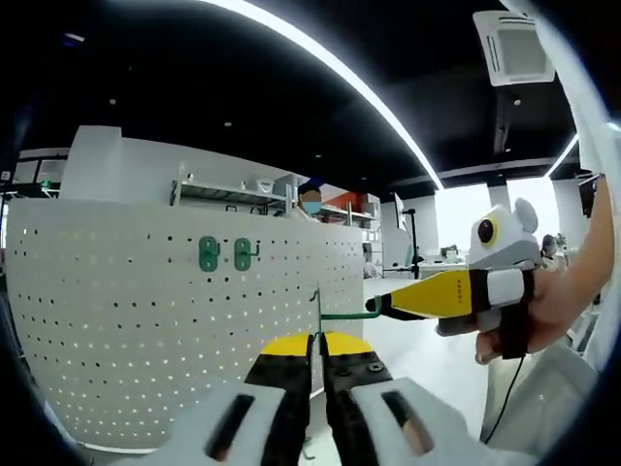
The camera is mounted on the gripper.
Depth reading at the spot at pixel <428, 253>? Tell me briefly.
It's roughly 3503 millimeters from the lens.

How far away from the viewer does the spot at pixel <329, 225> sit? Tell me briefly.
It's roughly 413 millimeters from the lens.

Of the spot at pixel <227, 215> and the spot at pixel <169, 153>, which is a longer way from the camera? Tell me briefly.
Probably the spot at pixel <169, 153>.

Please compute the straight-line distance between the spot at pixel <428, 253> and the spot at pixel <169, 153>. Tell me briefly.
Roughly 4600 millimeters.

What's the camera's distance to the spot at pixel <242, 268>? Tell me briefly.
I'd estimate 270 millimeters.

